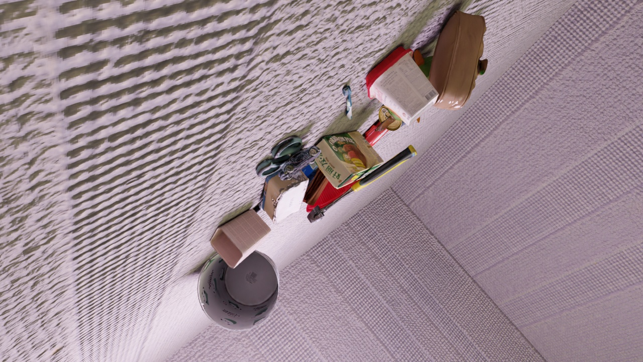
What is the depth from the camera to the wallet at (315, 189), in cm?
120.1
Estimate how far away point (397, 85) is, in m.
0.89
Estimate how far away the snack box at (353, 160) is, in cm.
116.7
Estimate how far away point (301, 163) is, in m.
0.94
